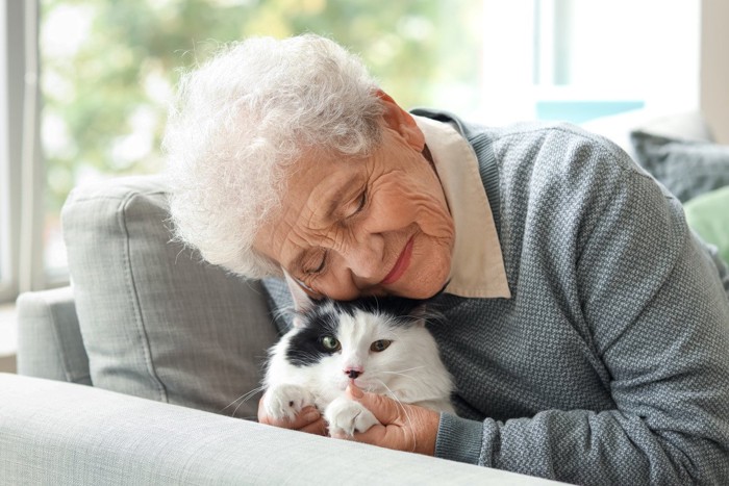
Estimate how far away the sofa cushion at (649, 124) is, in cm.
202.3
